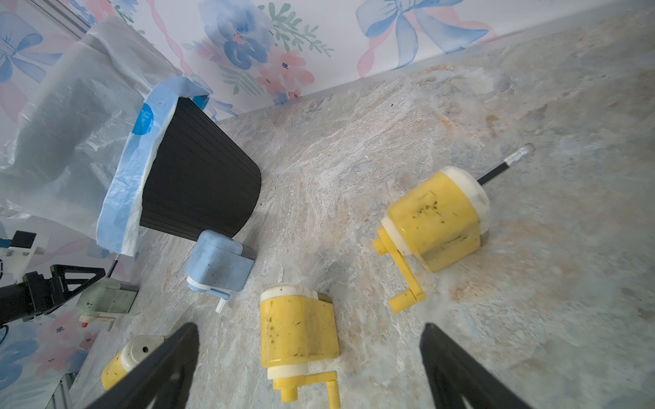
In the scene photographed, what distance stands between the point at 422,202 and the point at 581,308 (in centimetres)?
13.3

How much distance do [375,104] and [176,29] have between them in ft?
1.477

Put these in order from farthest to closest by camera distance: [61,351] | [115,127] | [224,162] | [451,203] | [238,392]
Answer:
[61,351] > [224,162] > [238,392] > [115,127] > [451,203]

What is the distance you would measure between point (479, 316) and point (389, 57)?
0.369 meters

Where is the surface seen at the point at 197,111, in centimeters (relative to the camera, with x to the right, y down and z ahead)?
(-17.5, -13.1, 34.6)

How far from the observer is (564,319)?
167mm

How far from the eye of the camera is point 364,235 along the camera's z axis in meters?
0.281

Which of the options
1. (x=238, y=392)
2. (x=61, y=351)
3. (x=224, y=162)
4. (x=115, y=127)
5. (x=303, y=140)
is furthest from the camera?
(x=61, y=351)

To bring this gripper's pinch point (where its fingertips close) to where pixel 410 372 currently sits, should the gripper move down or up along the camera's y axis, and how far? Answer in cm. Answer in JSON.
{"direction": "down", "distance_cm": 8.9}

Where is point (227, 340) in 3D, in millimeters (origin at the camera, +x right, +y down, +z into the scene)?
(-124, 184, 332)

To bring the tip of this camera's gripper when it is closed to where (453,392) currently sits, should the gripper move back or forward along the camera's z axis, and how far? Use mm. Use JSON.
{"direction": "back", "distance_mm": 18}

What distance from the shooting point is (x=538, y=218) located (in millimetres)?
198

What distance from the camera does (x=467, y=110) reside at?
0.899 ft

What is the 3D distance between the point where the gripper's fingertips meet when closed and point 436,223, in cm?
11.9

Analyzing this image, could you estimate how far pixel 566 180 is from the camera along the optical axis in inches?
7.83

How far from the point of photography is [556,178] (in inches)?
7.97

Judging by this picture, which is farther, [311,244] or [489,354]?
[311,244]

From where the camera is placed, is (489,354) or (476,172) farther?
(476,172)

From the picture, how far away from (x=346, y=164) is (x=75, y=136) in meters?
0.307

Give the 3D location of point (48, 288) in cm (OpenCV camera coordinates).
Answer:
(-45.7, 13.6, 39.6)

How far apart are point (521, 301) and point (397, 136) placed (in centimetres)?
21.3

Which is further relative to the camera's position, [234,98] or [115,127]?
[234,98]

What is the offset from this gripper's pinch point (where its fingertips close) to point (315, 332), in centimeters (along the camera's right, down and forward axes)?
(0.1, 6.2, 12.0)

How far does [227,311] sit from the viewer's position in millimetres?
357

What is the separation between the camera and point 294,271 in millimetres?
317

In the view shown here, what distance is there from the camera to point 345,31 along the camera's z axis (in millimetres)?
373

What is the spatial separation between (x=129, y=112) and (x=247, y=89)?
37.4 cm
